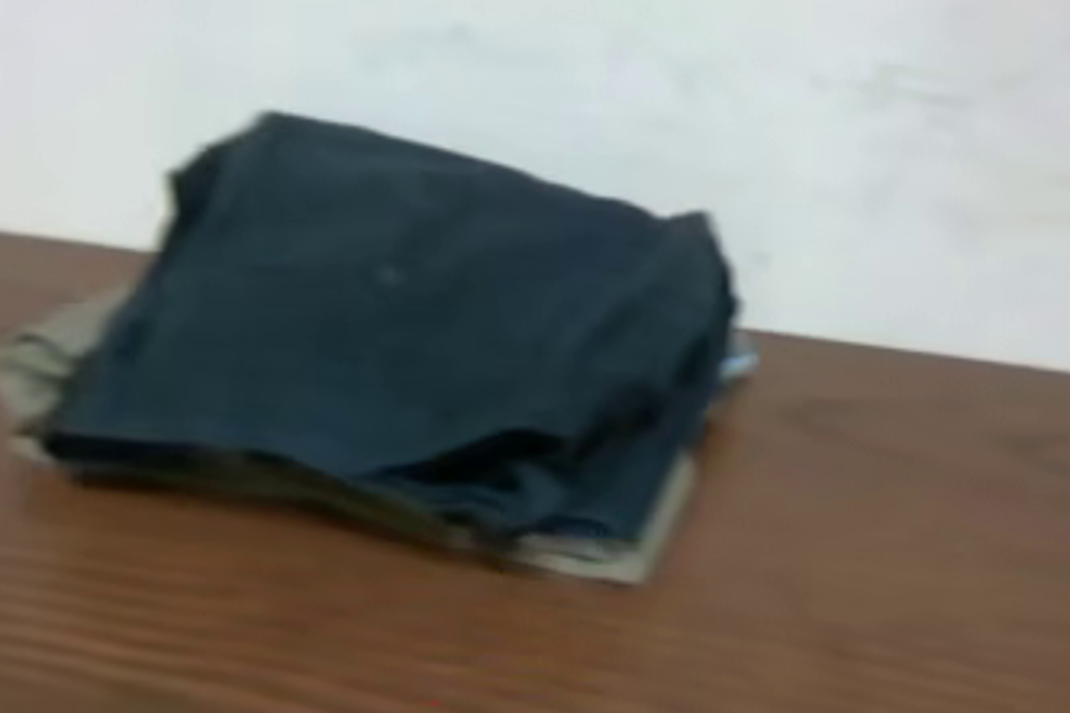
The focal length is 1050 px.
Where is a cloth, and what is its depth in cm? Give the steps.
Location: (414, 324)
Opposite edges: (140, 286), (714, 388)
Span in the image = sqrt((714 - 140)^2 + (388 - 286)^2) = 583 px
True span: about 25.0 cm
Distance = focal length * true span / span in the image = 1050 * 25.0 / 583 = 45.0 cm
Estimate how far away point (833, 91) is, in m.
0.55
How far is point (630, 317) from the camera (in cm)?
43.2
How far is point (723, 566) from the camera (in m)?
0.42
